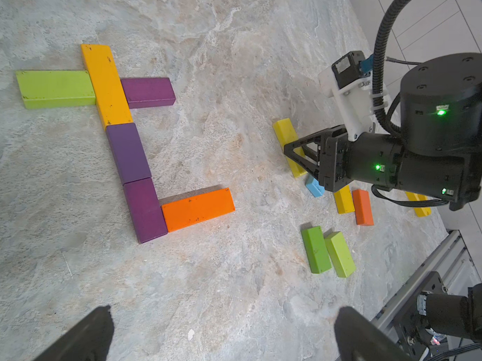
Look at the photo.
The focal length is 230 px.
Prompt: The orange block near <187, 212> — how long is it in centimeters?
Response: 8.3 cm

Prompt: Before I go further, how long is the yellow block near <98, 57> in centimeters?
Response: 8.8 cm

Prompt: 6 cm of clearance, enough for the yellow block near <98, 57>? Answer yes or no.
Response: yes

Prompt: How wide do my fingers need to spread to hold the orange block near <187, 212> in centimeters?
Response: 2.8 cm

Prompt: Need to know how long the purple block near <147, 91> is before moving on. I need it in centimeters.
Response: 5.5 cm

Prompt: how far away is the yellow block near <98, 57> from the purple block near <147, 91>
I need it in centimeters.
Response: 5.7 cm

